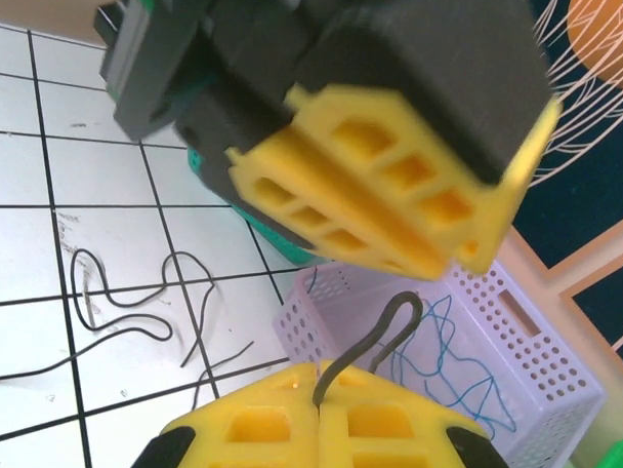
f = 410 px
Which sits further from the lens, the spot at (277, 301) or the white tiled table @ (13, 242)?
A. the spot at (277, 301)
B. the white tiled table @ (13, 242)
A
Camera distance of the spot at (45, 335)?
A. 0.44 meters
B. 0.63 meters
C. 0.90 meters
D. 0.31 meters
D
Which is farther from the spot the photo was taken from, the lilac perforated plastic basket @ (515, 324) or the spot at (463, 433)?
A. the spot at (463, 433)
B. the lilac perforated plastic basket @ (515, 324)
B
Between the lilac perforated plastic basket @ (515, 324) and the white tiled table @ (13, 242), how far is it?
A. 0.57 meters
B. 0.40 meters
A
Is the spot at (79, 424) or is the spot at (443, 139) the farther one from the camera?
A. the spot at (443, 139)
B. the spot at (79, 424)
B
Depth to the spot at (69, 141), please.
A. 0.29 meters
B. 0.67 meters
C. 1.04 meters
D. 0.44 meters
D
